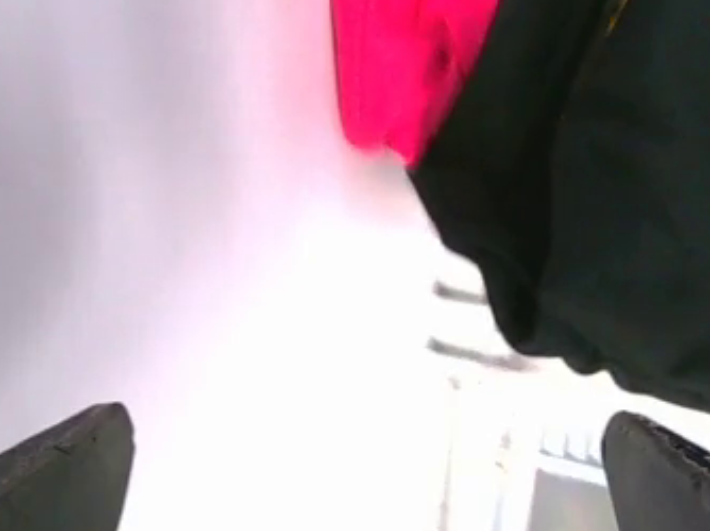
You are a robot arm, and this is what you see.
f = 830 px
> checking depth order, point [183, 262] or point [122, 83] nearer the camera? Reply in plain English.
Point [122, 83] is the nearer one.
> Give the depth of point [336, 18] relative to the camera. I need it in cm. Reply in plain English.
25.9cm from the camera.
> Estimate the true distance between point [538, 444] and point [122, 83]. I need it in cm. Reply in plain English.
That's roughly 29.8cm.
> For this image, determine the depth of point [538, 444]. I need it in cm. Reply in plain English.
Estimated at 41.2cm.
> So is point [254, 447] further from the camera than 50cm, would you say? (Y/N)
N
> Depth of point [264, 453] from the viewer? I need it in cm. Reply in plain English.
About 27.4cm from the camera.
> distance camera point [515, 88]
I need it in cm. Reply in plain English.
Its depth is about 26.4cm.
